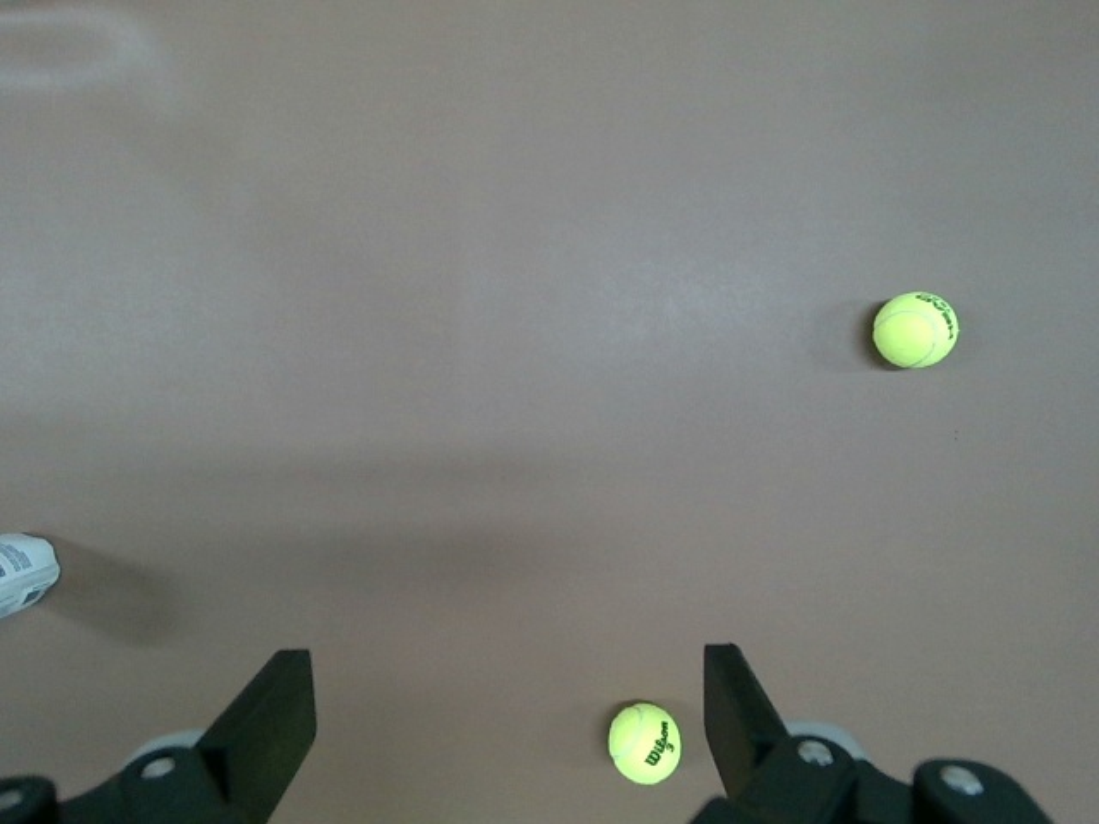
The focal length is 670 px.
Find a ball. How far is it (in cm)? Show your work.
Pixel: (644, 742)
Edge pixels: (608, 744), (680, 744)
Apparent span = 680 - 608 = 72 px
Physical span: about 6.6 cm
Depth = focal length * physical span / apparent span = 670 * 6.6 / 72 = 61.4 cm
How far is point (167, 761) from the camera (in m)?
0.105
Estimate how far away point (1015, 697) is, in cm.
64.2
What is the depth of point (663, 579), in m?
0.647
